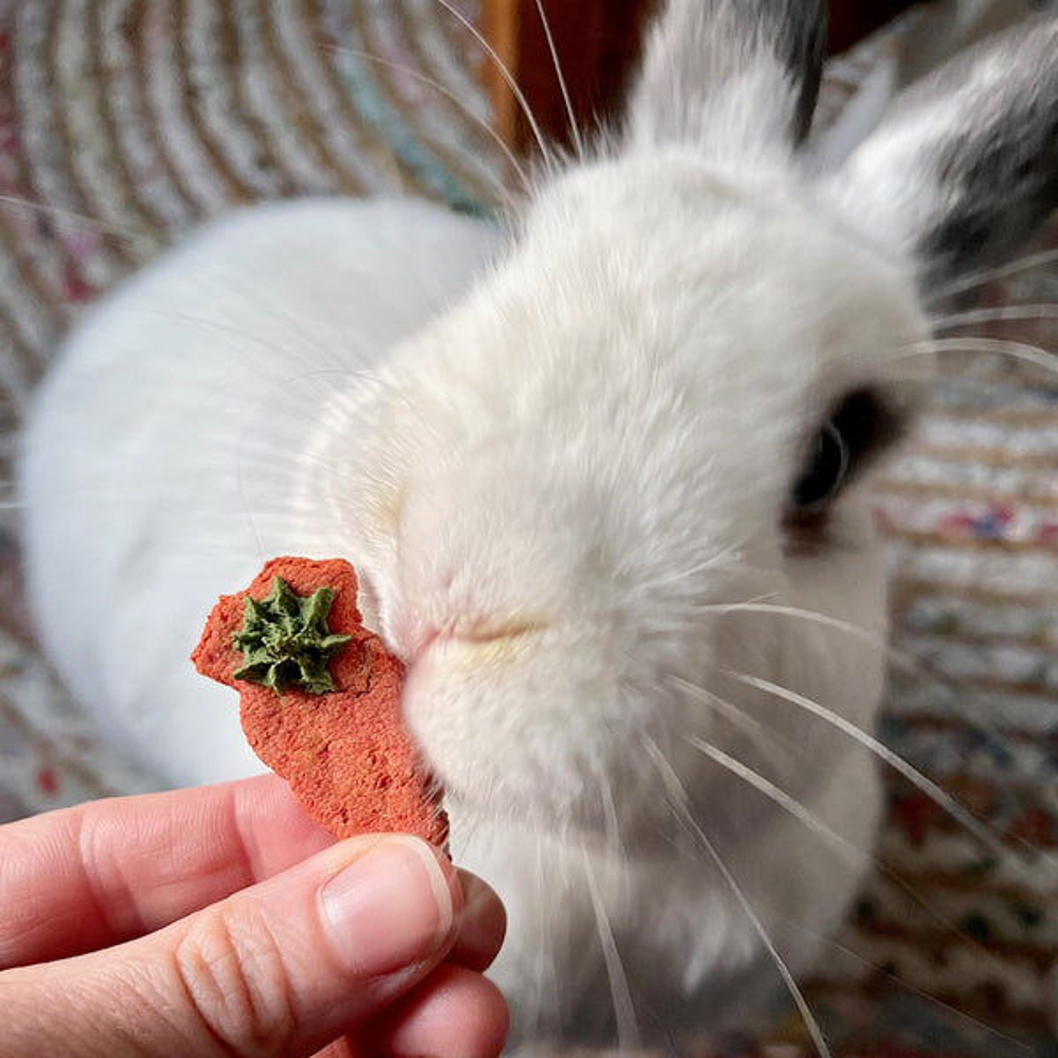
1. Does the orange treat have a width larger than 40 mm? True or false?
False
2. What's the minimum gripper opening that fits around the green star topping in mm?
14 mm
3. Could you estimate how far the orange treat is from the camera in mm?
185 mm
